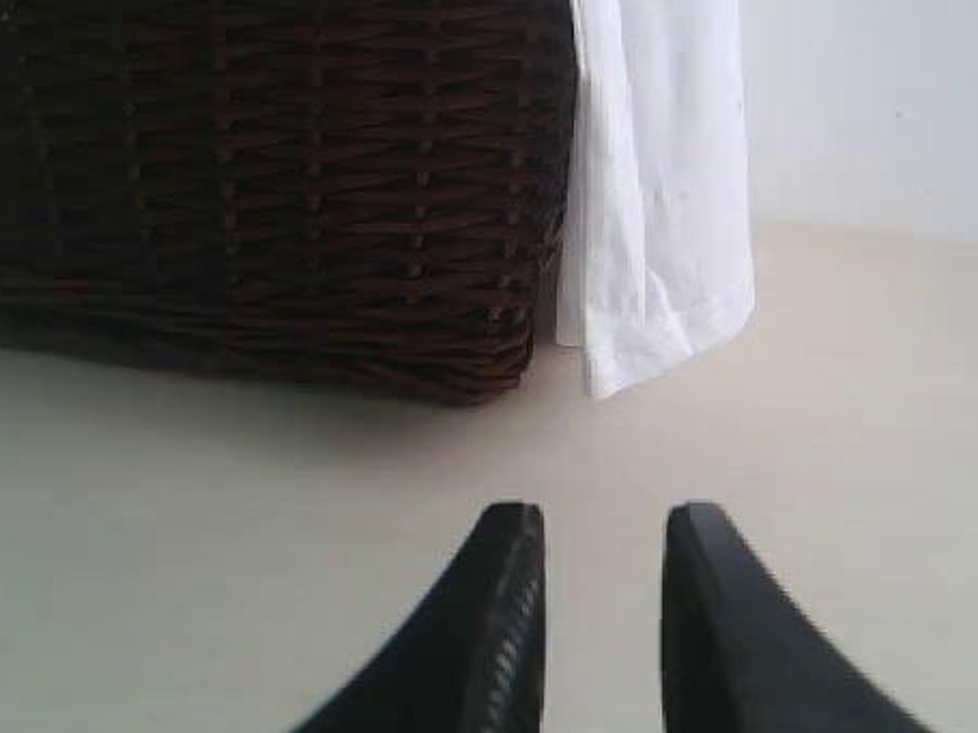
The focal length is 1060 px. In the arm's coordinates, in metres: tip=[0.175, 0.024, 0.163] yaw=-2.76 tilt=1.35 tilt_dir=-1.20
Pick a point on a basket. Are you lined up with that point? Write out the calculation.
Basket: at (248, 56)
Spot straight below the gripper: below the picture
Gap right in the picture ≈ -0.125 m
Gap up in the picture ≈ 0.297 m
Picture right, in the arm's axes = (cos(yaw), sin(yaw)) = (cos(-2.76), sin(-2.76)) = (-0.928, -0.372)
Picture up, in the arm's axes = (-sin(yaw), cos(yaw)) = (0.372, -0.928)
Move = gap right · picture right + gap up · picture up = -0.125 · (-0.928, -0.372) + 0.297 · (0.372, -0.928) = (0.226, -0.229) m
New position = tip + move = (0.175, 0.024) + (0.226, -0.229) = (0.401, -0.205) m
Distance to move = √(0.226² + (-0.229)²) = 0.322 m
Lined up (within 0.02 m)? 0.322 ≥ 0.02, so no
